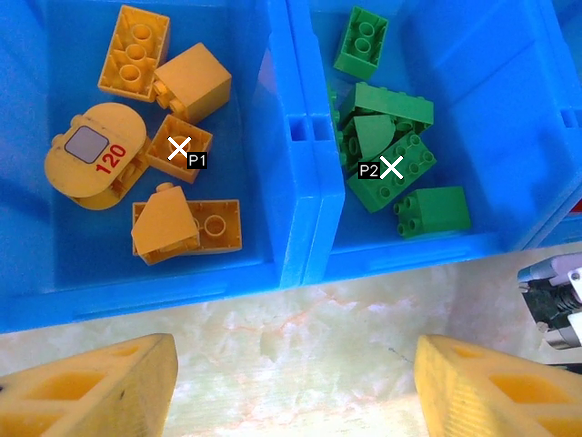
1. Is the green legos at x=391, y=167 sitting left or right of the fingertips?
Right.
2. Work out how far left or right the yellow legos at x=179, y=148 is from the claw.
Left 78 millimetres.
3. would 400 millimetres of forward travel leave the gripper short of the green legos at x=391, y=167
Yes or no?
No.
